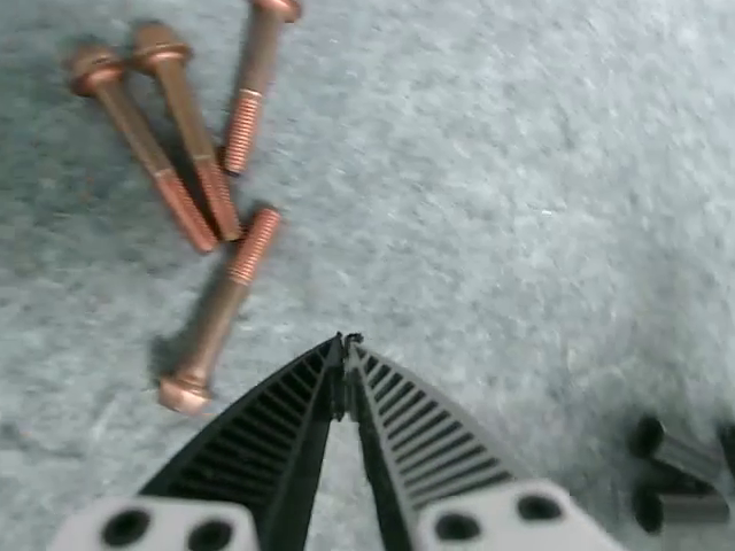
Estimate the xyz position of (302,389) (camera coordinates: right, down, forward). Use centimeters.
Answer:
(-1.4, 2.5, 11.1)

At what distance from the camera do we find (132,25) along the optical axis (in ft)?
0.601

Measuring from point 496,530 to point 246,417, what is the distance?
0.168ft

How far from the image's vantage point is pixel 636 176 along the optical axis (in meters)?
0.242

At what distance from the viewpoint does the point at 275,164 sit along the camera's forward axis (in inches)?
7.55

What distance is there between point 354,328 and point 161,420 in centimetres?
7.2

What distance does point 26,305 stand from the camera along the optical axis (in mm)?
163

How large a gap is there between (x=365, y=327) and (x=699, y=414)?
0.531 ft

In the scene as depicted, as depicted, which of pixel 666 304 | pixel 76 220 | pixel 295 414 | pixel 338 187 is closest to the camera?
pixel 295 414

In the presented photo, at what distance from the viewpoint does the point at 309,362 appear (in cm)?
12.2

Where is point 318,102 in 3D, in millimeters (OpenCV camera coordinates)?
(-19, -66, 200)

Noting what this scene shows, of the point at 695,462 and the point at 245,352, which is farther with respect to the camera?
the point at 695,462

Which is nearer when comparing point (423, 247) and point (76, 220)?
point (76, 220)

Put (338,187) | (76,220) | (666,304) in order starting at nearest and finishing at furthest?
(76,220)
(338,187)
(666,304)

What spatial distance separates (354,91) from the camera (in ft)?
0.672

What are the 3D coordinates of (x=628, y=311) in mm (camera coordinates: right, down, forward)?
(115, 16, 230)

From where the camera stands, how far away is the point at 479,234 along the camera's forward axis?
21.3cm

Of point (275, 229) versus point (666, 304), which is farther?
point (666, 304)

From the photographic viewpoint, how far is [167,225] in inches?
7.03

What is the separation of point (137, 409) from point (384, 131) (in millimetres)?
135

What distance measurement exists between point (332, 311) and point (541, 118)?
128 millimetres

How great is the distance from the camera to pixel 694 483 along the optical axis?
0.718ft

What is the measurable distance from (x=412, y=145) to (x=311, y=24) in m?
0.061
